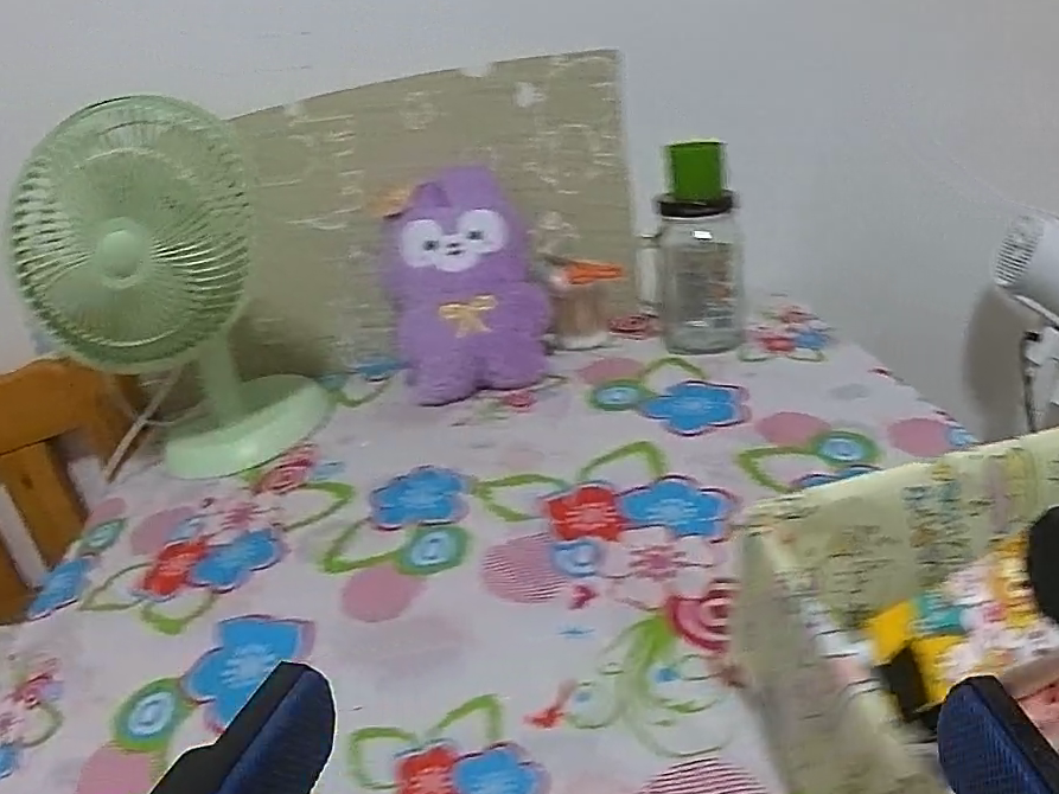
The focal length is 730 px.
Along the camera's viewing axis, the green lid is 0.579 m out.
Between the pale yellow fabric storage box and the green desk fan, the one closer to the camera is the pale yellow fabric storage box.
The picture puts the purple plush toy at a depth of 0.596 m.
